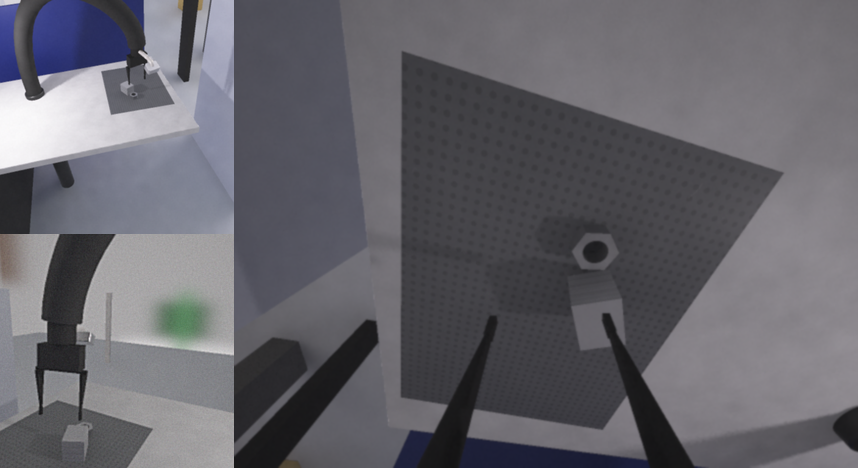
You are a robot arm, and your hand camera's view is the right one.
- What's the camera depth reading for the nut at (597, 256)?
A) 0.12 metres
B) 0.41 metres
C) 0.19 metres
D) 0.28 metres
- C
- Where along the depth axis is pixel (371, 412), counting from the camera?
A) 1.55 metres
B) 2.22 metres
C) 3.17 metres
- A
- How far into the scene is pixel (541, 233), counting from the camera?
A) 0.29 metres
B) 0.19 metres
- B
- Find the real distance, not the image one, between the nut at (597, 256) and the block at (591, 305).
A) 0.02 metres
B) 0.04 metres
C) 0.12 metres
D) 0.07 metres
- B
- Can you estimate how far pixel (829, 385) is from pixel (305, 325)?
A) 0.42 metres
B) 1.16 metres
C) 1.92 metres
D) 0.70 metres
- C
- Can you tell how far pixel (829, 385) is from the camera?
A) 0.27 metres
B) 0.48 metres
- A
